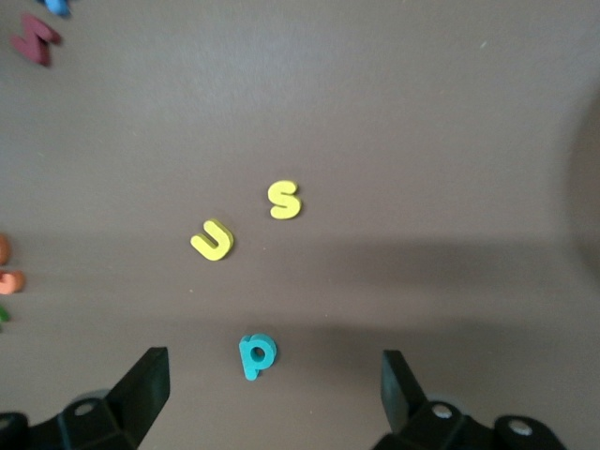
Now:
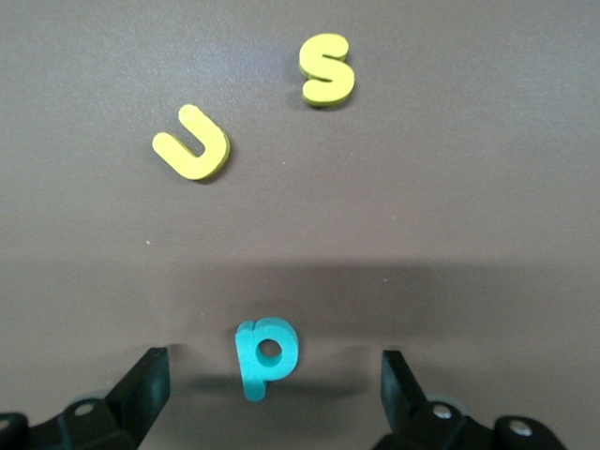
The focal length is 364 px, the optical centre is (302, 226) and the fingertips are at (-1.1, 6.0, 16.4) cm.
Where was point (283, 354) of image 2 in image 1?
[266, 355]
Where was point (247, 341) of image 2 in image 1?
[245, 348]
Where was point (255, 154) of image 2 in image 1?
[248, 245]
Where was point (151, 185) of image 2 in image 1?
[190, 262]
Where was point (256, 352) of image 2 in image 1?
[251, 354]
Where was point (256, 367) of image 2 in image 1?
[251, 362]
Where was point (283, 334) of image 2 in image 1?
[265, 344]
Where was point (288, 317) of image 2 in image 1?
[270, 334]
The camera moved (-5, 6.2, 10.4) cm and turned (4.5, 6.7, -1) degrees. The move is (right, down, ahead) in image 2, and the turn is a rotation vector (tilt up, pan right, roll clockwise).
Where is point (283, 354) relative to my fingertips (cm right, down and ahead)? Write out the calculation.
Same point in image 1: (266, 355)
Lens distortion: small
Without the rotation = (266, 355) rotated by (-4.5, -6.7, 1) degrees = (218, 390)
Disparity in x = 218 - 283 = -65 px
Pixels from centre = 218 - 302 = -84 px
Depth = (focal length * move right - pixels from centre * move ahead) / disparity = (364 * (-5) - (-84) * 10.4) / (-65) = (-1820 - (-873.6)) / (-65) = -946.4 / (-65) = 14.6 cm
Right of the camera = (x - centre x) * depth / focal length = (283 - 302) * 14.6 / 364 = -0.8 cm
Down from the camera = (y - centre y) * depth / focal length = (354 - 226) * 14.6 / 364 = 5.1 cm
Offset = (right, down, depth) - fingertips = (-0.8, 5.1, 14.6) - (-1.1, 6.0, 16.4) = (0.3, -0.9, -1.8) cm
Is that point where the fingertips would close? yes
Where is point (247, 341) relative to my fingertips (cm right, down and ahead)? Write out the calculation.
Same point in image 1: (245, 348)
Lens distortion: small
Without the rotation = (245, 348) rotated by (-4.5, -6.7, 1) degrees = (195, 383)
Disparity in x = 195 - 247 = -52 px
Pixels from centre = 195 - 302 = -107 px
Depth = (focal length * move right - pixels from centre * move ahead) / disparity = (364 * (-5) - (-107) * 10.4) / (-52) = (-1820 - (-1112.8)) / (-52) = -707.2 / (-52) = 13.6 cm
Right of the camera = (x - centre x) * depth / focal length = (247 - 302) * 13.6 / 364 = -2.1 cm
Down from the camera = (y - centre y) * depth / focal length = (341 - 226) * 13.6 / 364 = 4.3 cm
Offset = (right, down, depth) - fingertips = (-2.1, 4.3, 13.6) - (-1.1, 6.0, 16.4) = (-1.0, -1.7, -2.8) cm
Is that point where the fingertips would close? no
